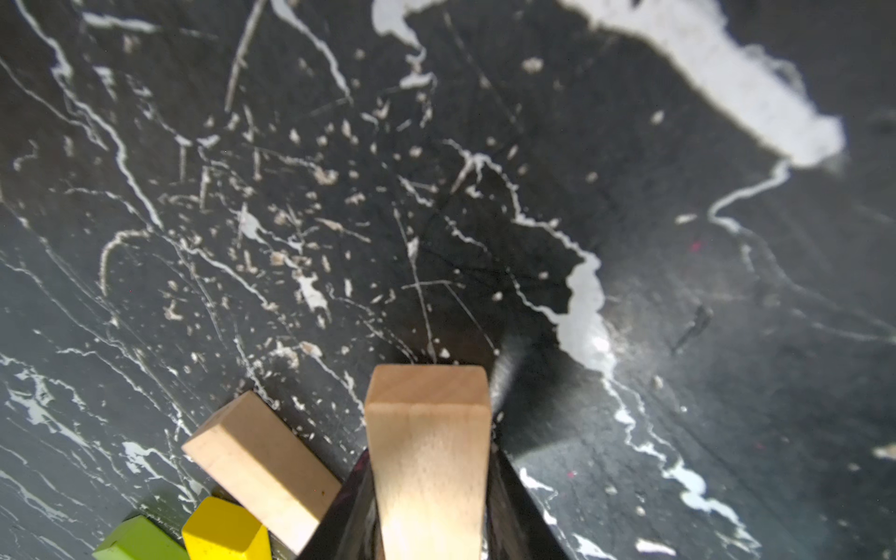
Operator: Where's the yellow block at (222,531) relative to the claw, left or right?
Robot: Left
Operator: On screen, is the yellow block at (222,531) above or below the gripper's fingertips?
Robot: Below
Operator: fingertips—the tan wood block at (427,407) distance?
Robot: 39 millimetres
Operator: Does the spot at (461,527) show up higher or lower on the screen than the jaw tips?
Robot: Lower
